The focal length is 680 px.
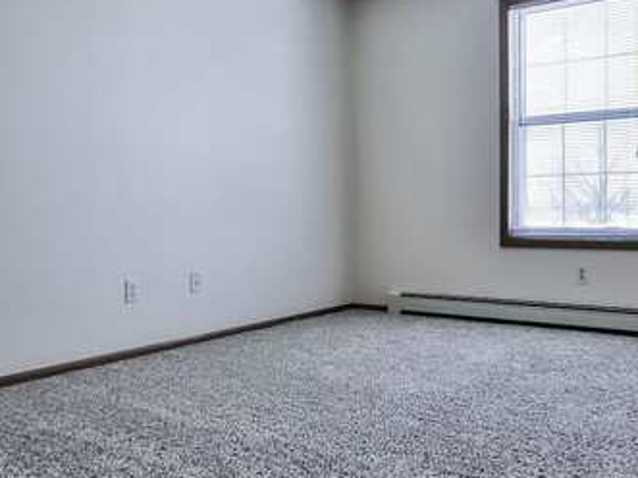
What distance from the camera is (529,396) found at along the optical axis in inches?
108

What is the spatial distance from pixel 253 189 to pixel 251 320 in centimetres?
85

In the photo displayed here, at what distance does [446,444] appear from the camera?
2185 millimetres

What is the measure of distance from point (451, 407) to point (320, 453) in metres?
0.69

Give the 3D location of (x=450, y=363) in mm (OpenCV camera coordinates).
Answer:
(660, 621, 3384)

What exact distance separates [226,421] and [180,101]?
2.17m

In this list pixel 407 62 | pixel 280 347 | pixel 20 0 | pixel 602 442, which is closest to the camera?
pixel 602 442

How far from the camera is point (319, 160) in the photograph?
5.07 meters

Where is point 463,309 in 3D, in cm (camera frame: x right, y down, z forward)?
(102, 49, 471)

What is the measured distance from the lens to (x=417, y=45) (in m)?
5.00

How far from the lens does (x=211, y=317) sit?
427 centimetres

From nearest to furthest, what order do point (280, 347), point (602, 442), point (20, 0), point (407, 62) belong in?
1. point (602, 442)
2. point (20, 0)
3. point (280, 347)
4. point (407, 62)

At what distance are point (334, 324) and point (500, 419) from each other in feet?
7.36

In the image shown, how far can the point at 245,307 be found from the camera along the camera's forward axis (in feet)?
14.8

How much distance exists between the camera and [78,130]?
3.55 meters

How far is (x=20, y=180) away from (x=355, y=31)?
2.96 m

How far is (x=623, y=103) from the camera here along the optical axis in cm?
408

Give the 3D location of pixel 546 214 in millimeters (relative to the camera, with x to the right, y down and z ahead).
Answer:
(1539, -162, 4479)

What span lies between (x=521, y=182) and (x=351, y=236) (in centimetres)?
144

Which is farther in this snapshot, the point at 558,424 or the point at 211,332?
the point at 211,332

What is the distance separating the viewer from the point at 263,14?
4595 millimetres
